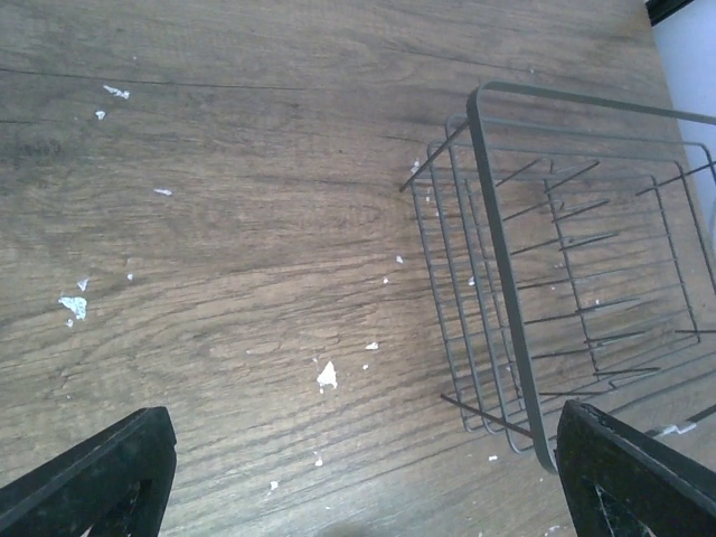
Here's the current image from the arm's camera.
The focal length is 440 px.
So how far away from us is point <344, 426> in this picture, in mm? 312 mm
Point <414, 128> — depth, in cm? 39.5 cm
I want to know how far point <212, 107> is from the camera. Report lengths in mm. 310 mm
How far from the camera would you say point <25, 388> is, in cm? 23.2 cm
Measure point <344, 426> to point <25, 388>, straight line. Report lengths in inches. 7.5 in
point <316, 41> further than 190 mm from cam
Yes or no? yes
